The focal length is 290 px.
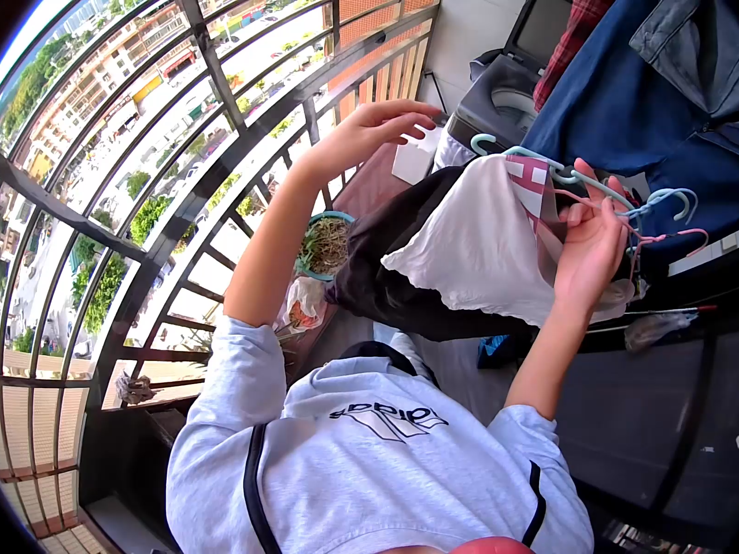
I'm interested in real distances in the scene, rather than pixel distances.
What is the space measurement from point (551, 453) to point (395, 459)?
0.671ft

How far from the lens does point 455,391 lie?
4.821 ft

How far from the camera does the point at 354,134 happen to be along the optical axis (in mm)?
279

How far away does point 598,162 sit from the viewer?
0.923 ft

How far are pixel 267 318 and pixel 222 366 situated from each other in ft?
0.315

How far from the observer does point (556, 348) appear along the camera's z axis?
27.4 cm

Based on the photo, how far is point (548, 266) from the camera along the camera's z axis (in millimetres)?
296

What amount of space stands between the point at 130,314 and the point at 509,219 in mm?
848

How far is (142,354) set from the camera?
63.4cm

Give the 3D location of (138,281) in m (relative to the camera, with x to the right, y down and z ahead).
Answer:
(-0.572, 0.010, 0.530)

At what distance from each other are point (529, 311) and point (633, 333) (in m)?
0.957

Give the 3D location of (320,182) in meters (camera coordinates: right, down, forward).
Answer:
(-0.056, -0.106, 0.307)

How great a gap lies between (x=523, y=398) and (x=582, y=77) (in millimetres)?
465

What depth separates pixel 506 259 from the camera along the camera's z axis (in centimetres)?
33.4

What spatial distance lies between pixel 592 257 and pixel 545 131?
26.9 cm

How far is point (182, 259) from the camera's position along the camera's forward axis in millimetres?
671

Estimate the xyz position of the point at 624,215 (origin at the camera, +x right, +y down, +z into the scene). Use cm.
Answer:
(26.6, -6.5, 20.5)

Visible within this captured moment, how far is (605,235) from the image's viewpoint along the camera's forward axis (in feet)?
0.639
